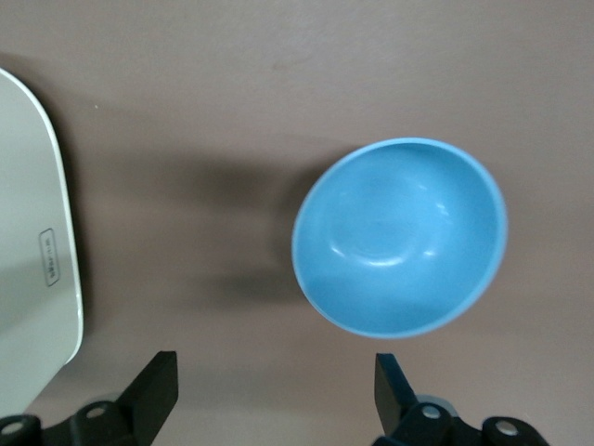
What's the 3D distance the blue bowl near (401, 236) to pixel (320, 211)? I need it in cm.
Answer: 6.9 cm
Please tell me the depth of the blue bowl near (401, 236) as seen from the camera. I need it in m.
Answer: 0.266 m
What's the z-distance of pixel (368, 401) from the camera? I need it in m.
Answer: 0.335 m
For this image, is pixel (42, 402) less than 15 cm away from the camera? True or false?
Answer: False
